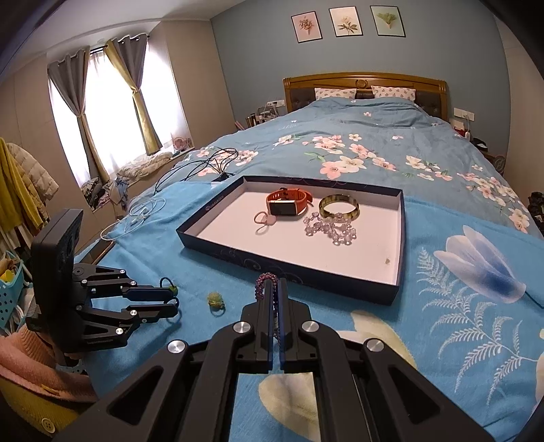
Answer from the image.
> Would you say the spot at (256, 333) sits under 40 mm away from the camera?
Nope.
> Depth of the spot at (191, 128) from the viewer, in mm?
2203 mm.
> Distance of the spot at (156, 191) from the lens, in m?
0.897 m.
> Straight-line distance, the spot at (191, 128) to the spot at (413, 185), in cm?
253.4 cm.
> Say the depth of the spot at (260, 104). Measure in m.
2.366 m.
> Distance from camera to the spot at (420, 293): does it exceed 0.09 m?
Yep.
